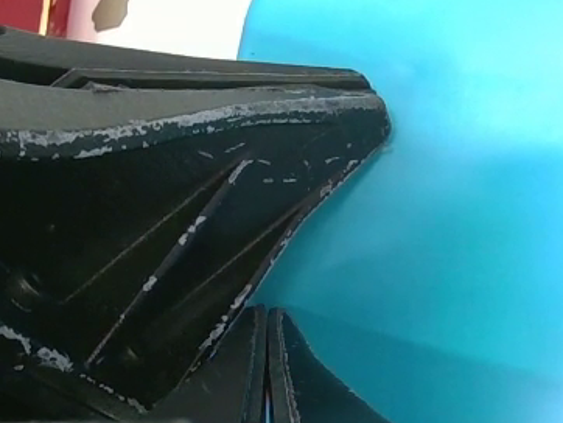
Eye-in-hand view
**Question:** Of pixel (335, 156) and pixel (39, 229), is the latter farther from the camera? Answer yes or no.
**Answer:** No.

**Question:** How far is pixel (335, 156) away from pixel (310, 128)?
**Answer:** It comes to 1.2 cm.

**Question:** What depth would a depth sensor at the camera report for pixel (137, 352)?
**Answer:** Roughly 11.8 cm.

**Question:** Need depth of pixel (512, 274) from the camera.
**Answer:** Close to 12.5 cm.

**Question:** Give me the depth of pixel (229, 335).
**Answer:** It's roughly 12.2 cm from the lens.

